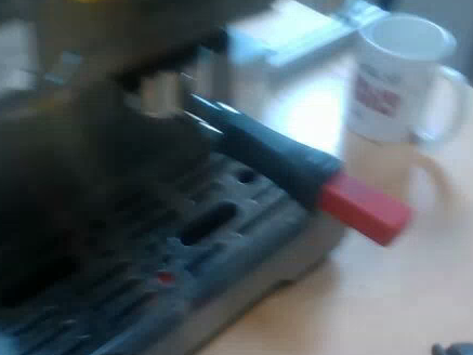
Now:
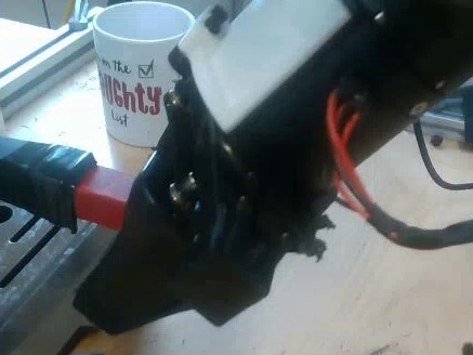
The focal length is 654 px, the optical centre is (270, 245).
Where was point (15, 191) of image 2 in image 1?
[279, 176]
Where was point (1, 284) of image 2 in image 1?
[238, 230]
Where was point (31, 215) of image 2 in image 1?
[270, 183]
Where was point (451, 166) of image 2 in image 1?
out of view
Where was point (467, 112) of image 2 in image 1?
out of view
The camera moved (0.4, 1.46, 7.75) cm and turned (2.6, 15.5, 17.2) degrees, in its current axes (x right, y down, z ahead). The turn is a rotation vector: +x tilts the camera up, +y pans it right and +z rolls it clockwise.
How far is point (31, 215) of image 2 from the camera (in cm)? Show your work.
In image 1: (270, 183)
Lens distortion: small
Without the rotation = (270, 183) rotated by (-2.6, -15.5, -17.2) degrees = (77, 241)
Disparity in x = 77 − 31 = 46 px
Pixels from centre = 77 − 270 = -193 px
Depth = (focal length × move right − pixels from centre × move ahead) ÷ disparity = (654 × 0.4 − (-193) × 7.75) ÷ 46 = (261.6 − (-1495.75)) ÷ 46 = 1757.35 ÷ 46 = 38.2 cm
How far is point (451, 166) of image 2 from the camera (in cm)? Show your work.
In image 1: out of view, so can't triangulate
Depth ≈ 56.0 cm
